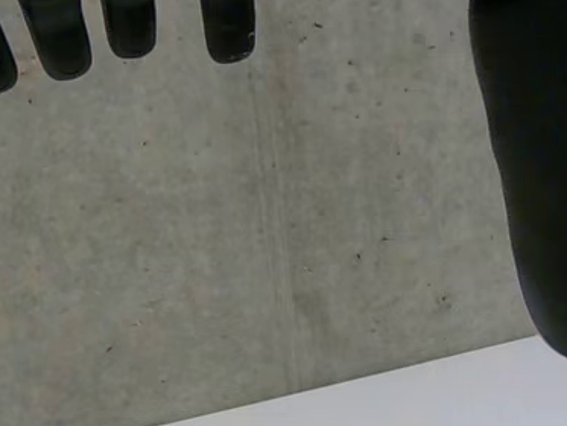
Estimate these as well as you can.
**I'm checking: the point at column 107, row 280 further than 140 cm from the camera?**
No.

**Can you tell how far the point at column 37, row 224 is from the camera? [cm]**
61.2 cm.

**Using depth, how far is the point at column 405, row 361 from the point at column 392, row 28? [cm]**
41.1 cm.

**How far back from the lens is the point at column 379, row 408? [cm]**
66.0 cm.

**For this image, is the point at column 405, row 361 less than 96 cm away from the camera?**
Yes.

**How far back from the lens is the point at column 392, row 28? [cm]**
72.4 cm.

